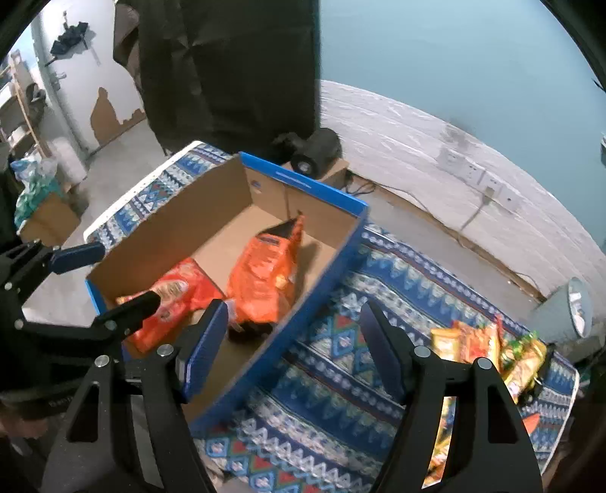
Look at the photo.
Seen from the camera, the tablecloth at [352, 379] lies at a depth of 0.241 m.
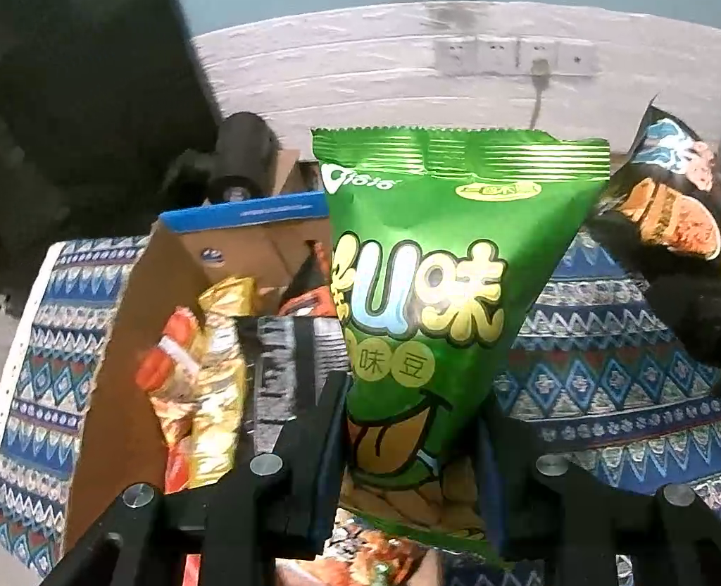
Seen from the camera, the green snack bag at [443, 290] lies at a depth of 0.088 m.
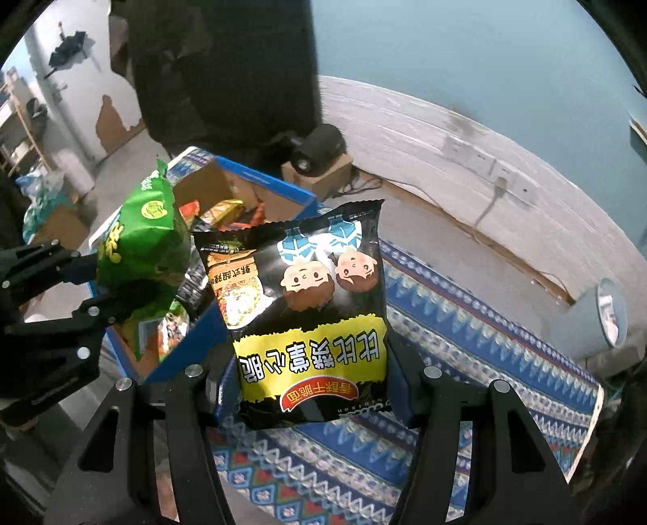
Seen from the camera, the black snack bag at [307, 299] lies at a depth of 0.091 m.
